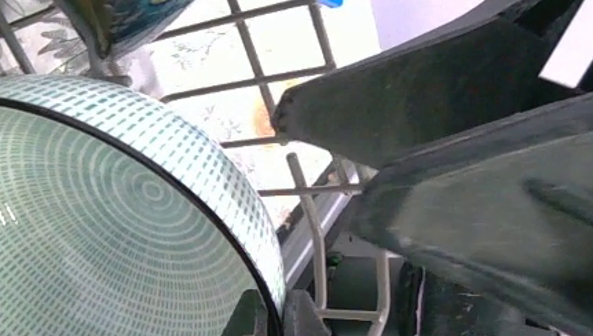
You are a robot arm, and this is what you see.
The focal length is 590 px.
Q: Camera distance of the spot at pixel (310,39)? Round it.
A: 45 cm
Q: Camera distance of the spot at pixel (105,101)? Round it.
A: 12 cm
Q: Less than 6.2 cm from the camera: is that where the spot at pixel (274,284) is? Reply YES or NO.
A: NO
